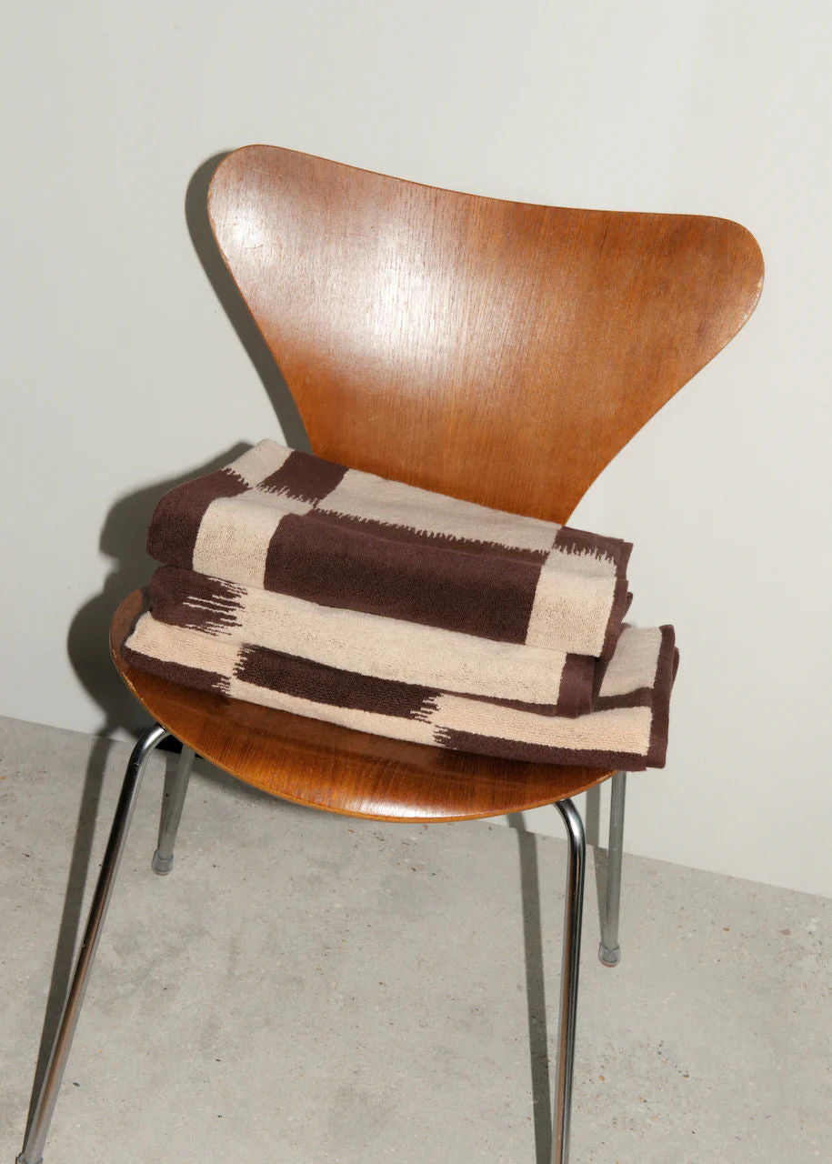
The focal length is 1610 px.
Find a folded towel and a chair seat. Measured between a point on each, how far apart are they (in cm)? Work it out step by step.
Folded towel: pixel (434, 710), depth ≈ 115.5 cm
Chair seat: pixel (341, 755), depth ≈ 115.6 cm
Offset across the image ≈ 7.4 cm
Depth offset = 115.6 − 115.5 = 0.1 cm
Total distance = √(offset across the image² + depth offset²) = √(7.4² + 0.1²) = 7.4 cm
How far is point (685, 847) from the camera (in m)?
1.729
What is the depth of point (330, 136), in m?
1.435
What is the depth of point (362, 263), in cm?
134.4
